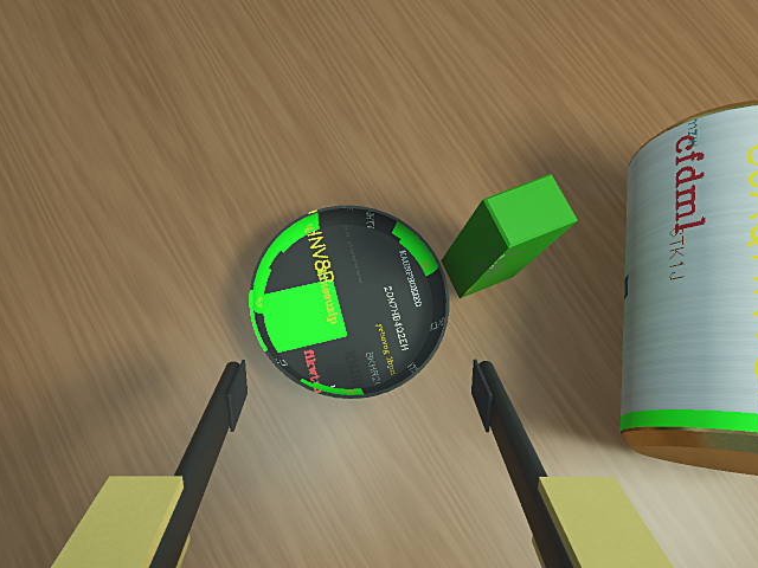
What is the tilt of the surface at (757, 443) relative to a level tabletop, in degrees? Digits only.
55
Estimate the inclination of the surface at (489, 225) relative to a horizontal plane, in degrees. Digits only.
89
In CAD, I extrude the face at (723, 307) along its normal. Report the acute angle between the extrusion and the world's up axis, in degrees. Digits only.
47
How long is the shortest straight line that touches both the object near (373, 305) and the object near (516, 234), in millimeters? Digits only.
5
